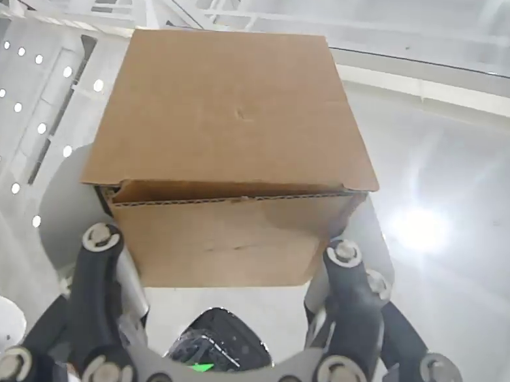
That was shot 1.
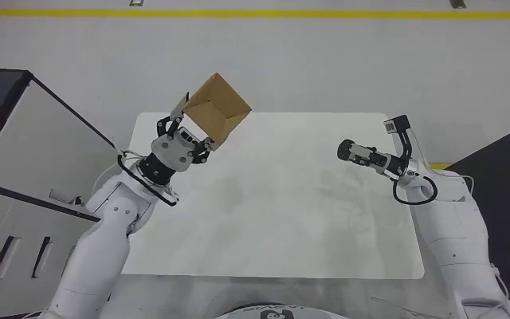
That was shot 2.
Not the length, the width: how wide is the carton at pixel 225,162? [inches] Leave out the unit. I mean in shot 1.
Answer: 3.3
